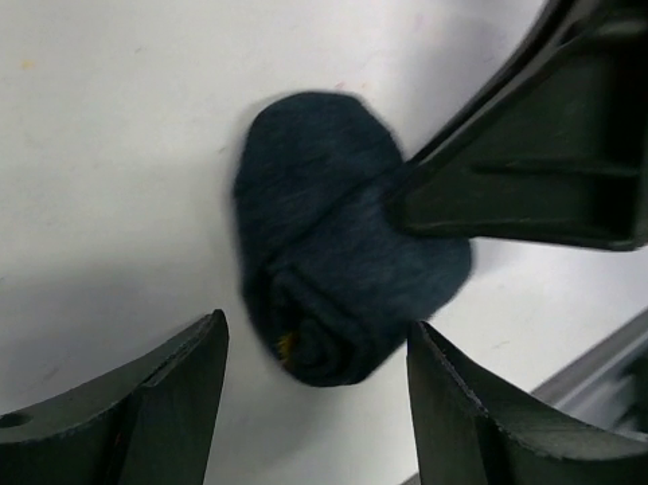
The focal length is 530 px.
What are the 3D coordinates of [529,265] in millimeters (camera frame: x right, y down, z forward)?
(108, 12, 273)

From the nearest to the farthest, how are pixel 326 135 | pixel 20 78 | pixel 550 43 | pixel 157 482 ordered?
1. pixel 157 482
2. pixel 20 78
3. pixel 550 43
4. pixel 326 135

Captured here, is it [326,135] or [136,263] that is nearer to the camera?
[136,263]

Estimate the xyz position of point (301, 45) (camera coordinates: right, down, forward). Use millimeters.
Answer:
(-8, -68, 184)

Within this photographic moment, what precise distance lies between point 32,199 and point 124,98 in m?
0.036

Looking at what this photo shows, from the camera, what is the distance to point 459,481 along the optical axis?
0.085 m

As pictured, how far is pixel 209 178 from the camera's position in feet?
0.526

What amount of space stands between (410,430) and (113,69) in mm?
169

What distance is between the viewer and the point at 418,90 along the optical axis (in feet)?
0.729

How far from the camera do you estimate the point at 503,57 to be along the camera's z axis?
0.865ft

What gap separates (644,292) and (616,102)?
0.281 m

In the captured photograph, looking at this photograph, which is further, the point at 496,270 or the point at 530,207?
the point at 496,270

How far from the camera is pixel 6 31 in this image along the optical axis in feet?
0.421

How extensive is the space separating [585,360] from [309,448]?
21.1 cm

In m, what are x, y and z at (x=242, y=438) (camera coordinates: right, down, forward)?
(-0.026, 0.062, 0.164)

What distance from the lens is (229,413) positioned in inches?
6.33

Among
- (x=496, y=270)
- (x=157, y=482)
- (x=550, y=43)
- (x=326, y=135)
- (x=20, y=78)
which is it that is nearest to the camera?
(x=157, y=482)

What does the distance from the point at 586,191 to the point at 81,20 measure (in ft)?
0.501

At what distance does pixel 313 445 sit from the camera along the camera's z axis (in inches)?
7.13

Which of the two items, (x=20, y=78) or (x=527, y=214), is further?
(x=527, y=214)

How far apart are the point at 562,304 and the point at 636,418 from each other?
135 mm

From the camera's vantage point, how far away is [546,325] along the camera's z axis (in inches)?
11.14

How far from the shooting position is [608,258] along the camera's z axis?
0.336 meters
